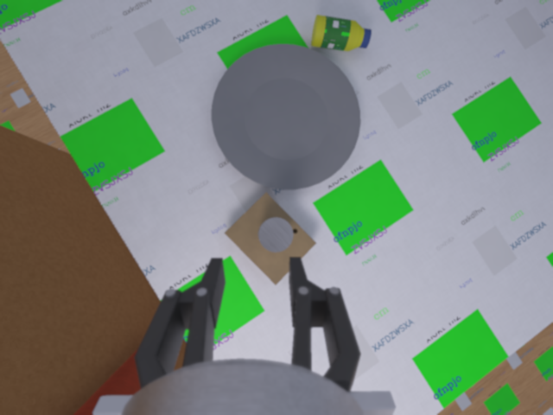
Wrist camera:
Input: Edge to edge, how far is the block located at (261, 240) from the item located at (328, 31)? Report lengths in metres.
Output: Approx. 0.283 m.
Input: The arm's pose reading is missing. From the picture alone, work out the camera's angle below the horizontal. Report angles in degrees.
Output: Approx. 83 degrees.
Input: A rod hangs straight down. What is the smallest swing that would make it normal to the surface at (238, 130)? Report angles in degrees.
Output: Approx. 16 degrees.
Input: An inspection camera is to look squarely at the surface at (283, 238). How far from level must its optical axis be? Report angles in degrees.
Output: Approx. 90 degrees.
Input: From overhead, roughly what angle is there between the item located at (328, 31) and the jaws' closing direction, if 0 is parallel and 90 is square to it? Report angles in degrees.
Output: Approx. 6 degrees.
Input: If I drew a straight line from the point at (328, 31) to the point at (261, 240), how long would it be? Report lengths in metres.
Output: Approx. 0.378 m.
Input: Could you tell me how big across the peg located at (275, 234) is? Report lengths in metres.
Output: Approx. 0.048 m.
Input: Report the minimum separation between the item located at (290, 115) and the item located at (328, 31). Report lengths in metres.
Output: Approx. 0.008 m.
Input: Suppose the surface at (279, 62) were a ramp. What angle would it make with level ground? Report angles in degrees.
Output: Approx. 14 degrees.
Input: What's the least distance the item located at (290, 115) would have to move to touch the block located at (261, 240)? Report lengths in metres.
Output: Approx. 0.011 m.
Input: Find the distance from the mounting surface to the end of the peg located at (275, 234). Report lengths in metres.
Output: Approx. 0.068 m.
